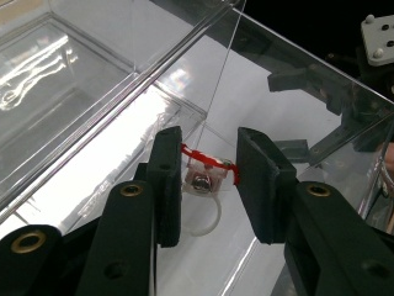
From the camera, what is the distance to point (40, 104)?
32.7cm

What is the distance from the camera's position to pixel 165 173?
8.0 cm

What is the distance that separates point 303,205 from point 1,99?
0.373 metres

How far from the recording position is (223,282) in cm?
27.2

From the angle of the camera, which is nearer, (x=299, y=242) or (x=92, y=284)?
(x=92, y=284)

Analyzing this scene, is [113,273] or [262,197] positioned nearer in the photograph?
[113,273]

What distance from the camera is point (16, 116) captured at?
0.314 metres

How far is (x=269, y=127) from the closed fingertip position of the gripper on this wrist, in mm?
280

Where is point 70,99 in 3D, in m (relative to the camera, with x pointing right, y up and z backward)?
(-0.161, 0.062, -0.336)

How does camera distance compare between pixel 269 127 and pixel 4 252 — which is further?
pixel 269 127

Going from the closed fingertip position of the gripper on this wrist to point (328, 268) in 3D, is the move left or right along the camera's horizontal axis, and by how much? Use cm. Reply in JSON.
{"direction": "right", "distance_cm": 2.0}

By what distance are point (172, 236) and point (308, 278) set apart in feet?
0.130

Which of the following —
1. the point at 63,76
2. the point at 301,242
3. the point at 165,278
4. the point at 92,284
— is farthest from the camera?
the point at 63,76

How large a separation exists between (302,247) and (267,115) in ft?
1.086

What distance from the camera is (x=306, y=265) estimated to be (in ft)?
0.228

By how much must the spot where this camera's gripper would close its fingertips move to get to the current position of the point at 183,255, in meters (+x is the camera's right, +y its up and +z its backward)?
(-0.021, -0.110, -0.166)

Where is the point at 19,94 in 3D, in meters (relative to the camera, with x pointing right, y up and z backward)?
(-0.222, 0.067, -0.326)

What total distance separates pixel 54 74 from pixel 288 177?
1.172 ft

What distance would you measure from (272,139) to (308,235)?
312mm

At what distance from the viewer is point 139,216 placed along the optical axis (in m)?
0.064

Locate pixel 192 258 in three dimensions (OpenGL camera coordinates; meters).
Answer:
(-0.005, -0.115, -0.278)

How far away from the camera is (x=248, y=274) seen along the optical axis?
0.919 feet

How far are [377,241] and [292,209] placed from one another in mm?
22

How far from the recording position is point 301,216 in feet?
0.228

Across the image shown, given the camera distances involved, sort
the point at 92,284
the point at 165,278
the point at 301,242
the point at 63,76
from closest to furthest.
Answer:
the point at 92,284, the point at 301,242, the point at 165,278, the point at 63,76

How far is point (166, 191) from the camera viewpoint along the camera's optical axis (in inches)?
3.13

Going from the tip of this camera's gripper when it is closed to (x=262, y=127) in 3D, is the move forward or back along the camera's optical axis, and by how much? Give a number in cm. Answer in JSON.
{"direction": "forward", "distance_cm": 26.2}
